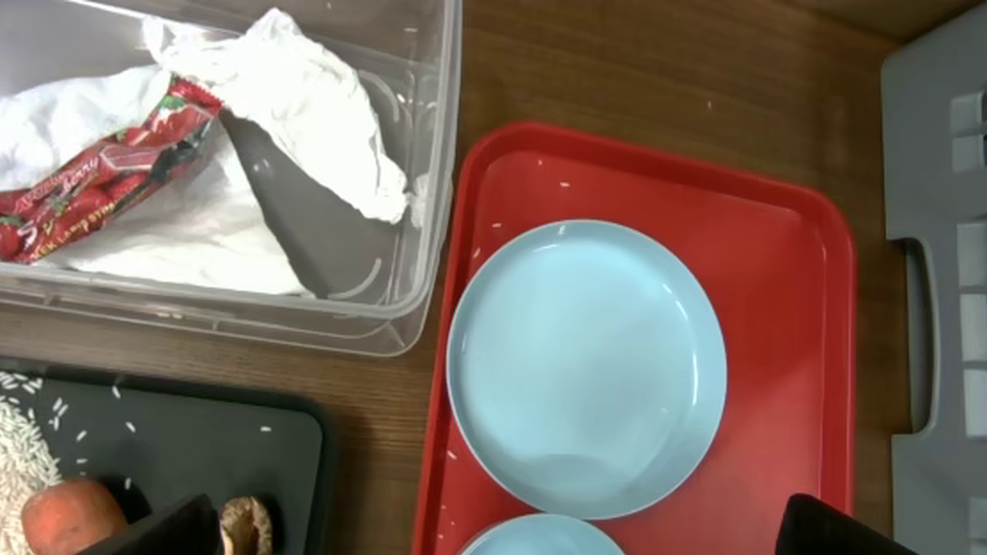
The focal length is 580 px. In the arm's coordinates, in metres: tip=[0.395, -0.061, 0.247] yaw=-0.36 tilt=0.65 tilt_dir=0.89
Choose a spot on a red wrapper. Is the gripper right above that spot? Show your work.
Red wrapper: pixel (36, 218)
Spot straight below the gripper: (399, 443)
Offset right in the image ≈ -0.182 m
Offset up in the image ≈ 0.109 m
Image right, in the arm's axes = (cos(yaw), sin(yaw)) = (cos(-0.36), sin(-0.36)) = (0.936, -0.352)
Image up, in the arm's axes = (-sin(yaw), cos(yaw)) = (0.352, 0.936)
Move = offset right · image right + offset up · image up = -0.182 · (0.936, -0.352) + 0.109 · (0.352, 0.936) = (-0.132, 0.166) m
New position = tip + move = (0.395, -0.061) + (-0.132, 0.166) = (0.263, 0.105) m
Length of the move = √((-0.132)² + 0.166²) = 0.212 m
Lined up (within 0.02 m)? 0.212 ≥ 0.02, so no
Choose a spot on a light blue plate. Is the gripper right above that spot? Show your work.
Light blue plate: pixel (587, 366)
Spot straight below the gripper: (399, 443)
Offset right in the image ≈ 0.117 m
Offset up in the image ≈ 0.049 m
Image right, in the arm's axes = (cos(yaw), sin(yaw)) = (cos(-0.36), sin(-0.36)) = (0.936, -0.352)
Image up, in the arm's axes = (-sin(yaw), cos(yaw)) = (0.352, 0.936)
Move = offset right · image right + offset up · image up = 0.117 · (0.936, -0.352) + 0.049 · (0.352, 0.936) = (0.127, 0.005) m
New position = tip + move = (0.395, -0.061) + (0.127, 0.005) = (0.522, -0.056) m
Length of the move = √(0.127² + 0.005²) = 0.127 m
Lined up (within 0.02 m)? 0.127 ≥ 0.02, so no
